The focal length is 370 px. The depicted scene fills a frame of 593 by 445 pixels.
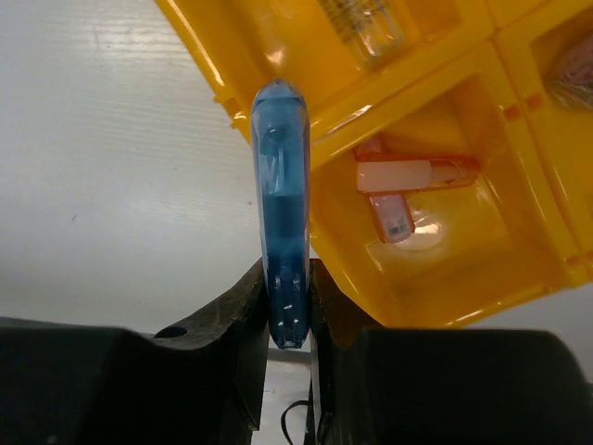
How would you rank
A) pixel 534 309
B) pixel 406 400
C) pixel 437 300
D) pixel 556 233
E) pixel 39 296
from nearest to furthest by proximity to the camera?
pixel 406 400 < pixel 556 233 < pixel 437 300 < pixel 534 309 < pixel 39 296

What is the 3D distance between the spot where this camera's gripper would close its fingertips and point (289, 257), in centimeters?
5.4

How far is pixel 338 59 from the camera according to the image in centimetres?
22.9

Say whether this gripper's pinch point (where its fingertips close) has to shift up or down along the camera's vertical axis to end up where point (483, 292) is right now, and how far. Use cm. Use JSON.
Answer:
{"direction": "down", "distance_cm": 3.2}

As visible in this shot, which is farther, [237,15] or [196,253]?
[196,253]

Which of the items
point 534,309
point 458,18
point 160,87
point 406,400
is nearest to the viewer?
point 406,400

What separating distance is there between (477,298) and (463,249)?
0.124ft

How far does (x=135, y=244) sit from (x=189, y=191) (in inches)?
2.70

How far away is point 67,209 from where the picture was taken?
0.286 metres

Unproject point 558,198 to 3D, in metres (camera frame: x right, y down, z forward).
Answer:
(0.125, -0.010, 0.177)

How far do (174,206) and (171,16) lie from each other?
150 millimetres

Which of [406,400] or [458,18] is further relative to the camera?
[458,18]

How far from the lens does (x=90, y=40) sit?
0.237m

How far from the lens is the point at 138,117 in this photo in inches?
10.03

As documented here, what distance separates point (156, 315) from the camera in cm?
32.0

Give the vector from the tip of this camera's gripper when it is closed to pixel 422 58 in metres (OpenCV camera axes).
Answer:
(0.057, -0.089, 0.008)

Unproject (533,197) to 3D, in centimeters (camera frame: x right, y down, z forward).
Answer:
(11.3, -1.1, 17.9)

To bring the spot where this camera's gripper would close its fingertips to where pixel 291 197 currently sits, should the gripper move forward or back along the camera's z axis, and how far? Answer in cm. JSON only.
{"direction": "back", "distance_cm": 6.2}

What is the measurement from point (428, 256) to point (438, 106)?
0.110 m

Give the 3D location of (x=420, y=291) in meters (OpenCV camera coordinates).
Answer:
(0.090, 0.056, 0.282)

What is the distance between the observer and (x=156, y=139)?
26.0 cm

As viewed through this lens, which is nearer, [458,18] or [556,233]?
[458,18]

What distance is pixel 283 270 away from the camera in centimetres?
9.8

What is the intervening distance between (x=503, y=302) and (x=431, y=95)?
156mm

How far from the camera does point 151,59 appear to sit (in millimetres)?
239

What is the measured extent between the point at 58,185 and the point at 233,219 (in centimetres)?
13.9

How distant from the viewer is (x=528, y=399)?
0.101 ft
